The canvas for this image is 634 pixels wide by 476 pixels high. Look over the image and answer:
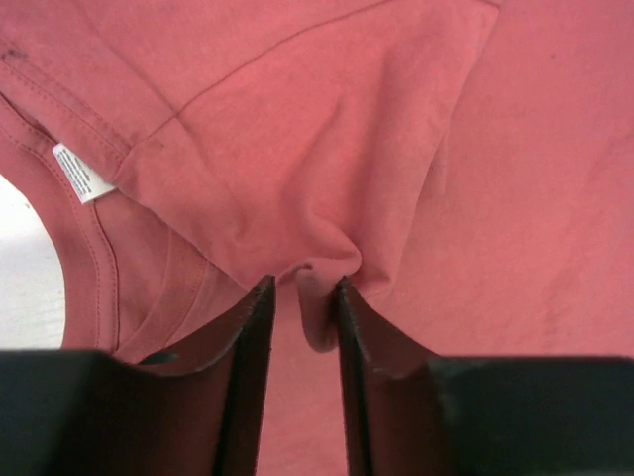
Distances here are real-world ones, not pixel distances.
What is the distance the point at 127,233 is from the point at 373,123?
0.133m

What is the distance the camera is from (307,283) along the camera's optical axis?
160 millimetres

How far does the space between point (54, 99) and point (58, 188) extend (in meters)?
0.040

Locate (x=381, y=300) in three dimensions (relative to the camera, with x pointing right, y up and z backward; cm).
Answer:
(3.3, -3.4, -22.0)

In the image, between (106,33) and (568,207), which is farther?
(568,207)

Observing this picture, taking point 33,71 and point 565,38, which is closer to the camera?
point 33,71

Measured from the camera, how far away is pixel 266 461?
21.9cm

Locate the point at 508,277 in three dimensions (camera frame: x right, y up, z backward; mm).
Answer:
(115, -22, -238)

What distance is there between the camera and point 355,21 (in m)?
0.194

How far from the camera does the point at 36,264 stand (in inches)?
7.15

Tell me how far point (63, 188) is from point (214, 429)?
0.530ft

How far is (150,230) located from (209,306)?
0.047 m

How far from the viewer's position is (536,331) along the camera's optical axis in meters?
0.249

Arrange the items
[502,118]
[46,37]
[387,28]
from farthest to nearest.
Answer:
[502,118] > [387,28] > [46,37]

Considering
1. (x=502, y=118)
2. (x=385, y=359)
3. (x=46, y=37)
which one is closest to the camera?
(x=385, y=359)

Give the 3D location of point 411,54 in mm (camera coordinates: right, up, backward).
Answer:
(45, 95, -195)

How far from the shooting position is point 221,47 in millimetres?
183

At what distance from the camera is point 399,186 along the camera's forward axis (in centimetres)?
18.2

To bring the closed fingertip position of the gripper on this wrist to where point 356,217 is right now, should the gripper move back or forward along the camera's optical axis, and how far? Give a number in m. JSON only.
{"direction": "forward", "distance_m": 0.048}

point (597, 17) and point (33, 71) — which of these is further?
point (597, 17)

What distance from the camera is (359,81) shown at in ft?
0.641

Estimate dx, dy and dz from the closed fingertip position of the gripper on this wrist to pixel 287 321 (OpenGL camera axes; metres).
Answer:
(-0.011, -0.019, -0.063)

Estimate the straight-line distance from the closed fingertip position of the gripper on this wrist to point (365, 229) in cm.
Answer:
5.7

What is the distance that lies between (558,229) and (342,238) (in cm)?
14.9

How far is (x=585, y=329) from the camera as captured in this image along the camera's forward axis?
0.258 metres

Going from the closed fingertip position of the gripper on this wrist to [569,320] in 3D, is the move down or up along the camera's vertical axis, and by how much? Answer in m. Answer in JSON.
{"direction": "down", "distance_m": 0.028}

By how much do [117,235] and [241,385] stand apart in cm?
13.1
